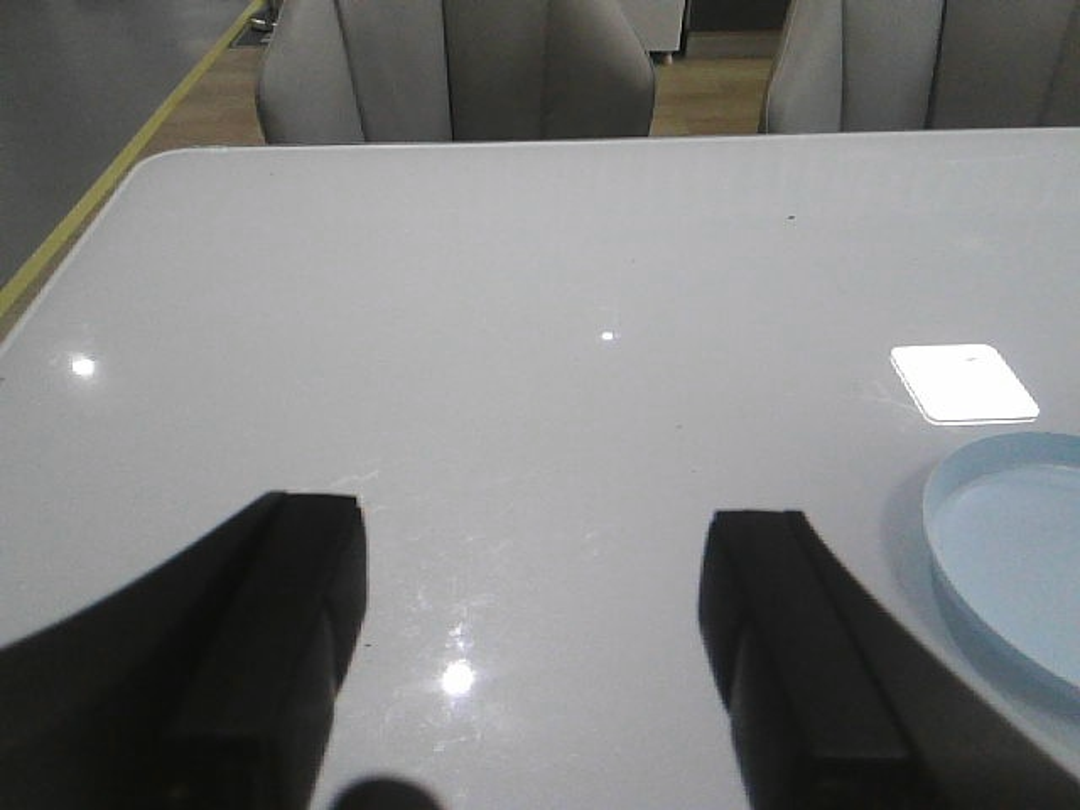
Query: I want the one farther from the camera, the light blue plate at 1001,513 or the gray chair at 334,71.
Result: The gray chair, I'd say.
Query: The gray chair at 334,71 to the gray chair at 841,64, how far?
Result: It's about 607 millimetres.
